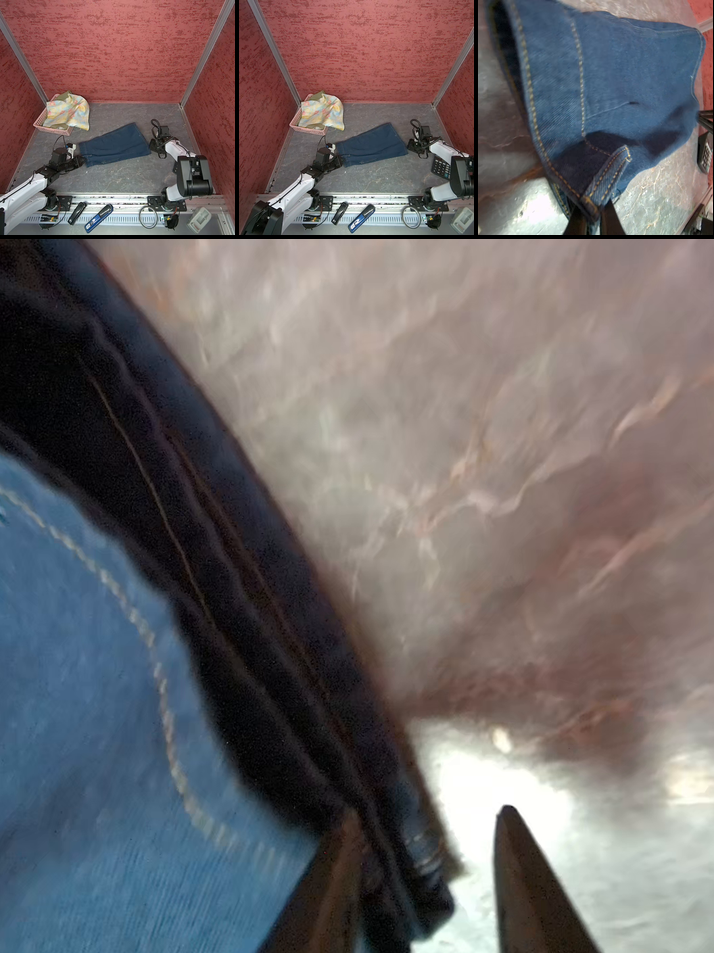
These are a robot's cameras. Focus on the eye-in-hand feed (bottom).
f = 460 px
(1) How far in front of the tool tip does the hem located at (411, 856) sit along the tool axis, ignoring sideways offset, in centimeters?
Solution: 1.6cm along the approach axis.
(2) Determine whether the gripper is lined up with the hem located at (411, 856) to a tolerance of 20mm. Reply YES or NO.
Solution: NO
